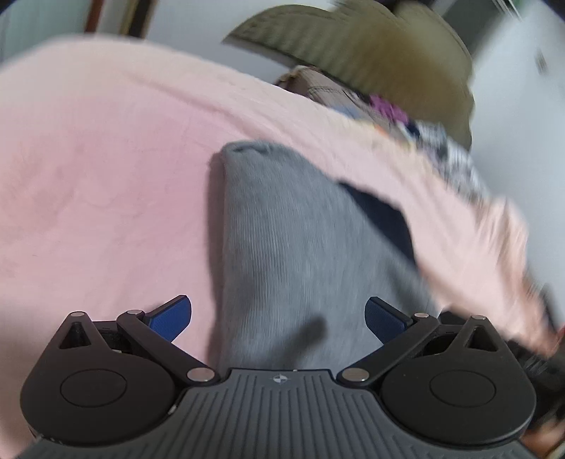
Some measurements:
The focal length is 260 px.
> The surface at (255, 346) to the surface at (204, 27), how far?
(A) 55.6 cm (B) 218.6 cm (C) 87.7 cm (D) 138.5 cm
D
> i need the depth for the surface at (382, 262)
(A) 11.6 cm (B) 23.9 cm
B
> Do you think the surface at (178, 36) or the surface at (332, 287) is closer to the camera?
(A) the surface at (332, 287) (B) the surface at (178, 36)
A
> Work out how far the surface at (150, 181) is from the camera's viewpoint.
(A) 21.5 cm (B) 14.8 cm (C) 7.0 cm (D) 10.2 cm
A
> Pick the nearer of the surface at (204, 27) and the surface at (488, 248).
(A) the surface at (204, 27) (B) the surface at (488, 248)
B
